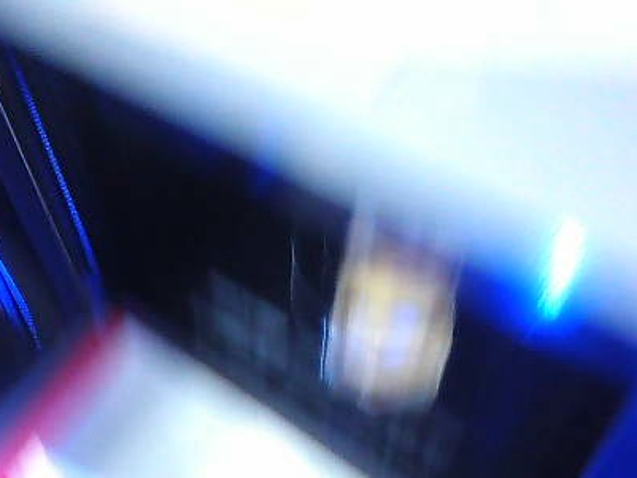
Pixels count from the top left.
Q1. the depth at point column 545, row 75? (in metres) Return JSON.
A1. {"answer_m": 0.203}

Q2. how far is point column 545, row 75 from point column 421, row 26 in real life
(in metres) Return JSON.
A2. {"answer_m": 0.038}

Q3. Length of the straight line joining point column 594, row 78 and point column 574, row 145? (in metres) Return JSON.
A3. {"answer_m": 0.024}

